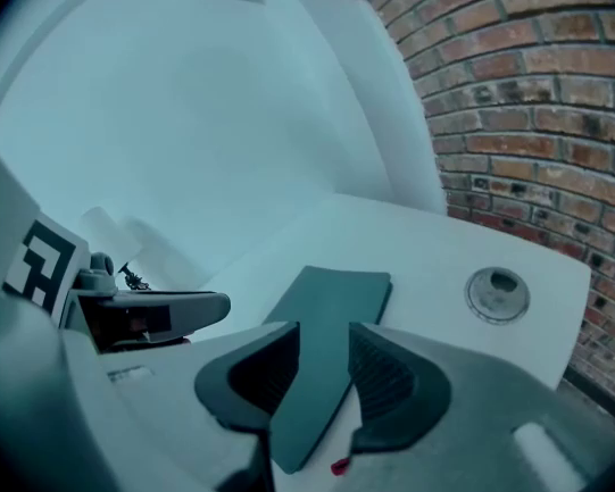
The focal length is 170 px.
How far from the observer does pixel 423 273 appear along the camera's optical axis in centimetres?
18.6

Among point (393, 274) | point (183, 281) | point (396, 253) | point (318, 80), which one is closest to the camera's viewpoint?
point (393, 274)

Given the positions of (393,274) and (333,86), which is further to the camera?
(333,86)

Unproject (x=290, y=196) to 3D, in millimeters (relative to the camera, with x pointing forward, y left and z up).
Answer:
(539, 56, 160)

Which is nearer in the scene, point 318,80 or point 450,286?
point 450,286

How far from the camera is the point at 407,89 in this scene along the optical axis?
346mm

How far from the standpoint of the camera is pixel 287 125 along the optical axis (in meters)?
0.457

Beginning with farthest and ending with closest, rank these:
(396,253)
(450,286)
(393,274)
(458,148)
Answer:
1. (458,148)
2. (396,253)
3. (393,274)
4. (450,286)

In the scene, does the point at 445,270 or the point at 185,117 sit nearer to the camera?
the point at 445,270

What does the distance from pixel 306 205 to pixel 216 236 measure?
0.306 meters

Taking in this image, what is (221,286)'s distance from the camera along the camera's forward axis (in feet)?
1.509

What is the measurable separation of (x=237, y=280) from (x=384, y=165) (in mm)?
516

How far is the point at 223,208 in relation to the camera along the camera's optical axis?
492 millimetres

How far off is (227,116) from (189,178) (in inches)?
8.35

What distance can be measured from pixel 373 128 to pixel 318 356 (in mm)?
510

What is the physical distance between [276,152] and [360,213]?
0.317 meters

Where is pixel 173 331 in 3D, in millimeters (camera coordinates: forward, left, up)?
(117, 111, -71)

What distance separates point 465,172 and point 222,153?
0.727m

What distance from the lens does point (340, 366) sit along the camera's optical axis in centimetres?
15.6

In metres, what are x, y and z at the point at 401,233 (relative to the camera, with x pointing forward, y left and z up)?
(0.259, -0.155, 0.020)

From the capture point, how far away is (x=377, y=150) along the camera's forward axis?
16.22 inches

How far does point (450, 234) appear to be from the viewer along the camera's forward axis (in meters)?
0.200

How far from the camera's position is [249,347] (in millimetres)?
76
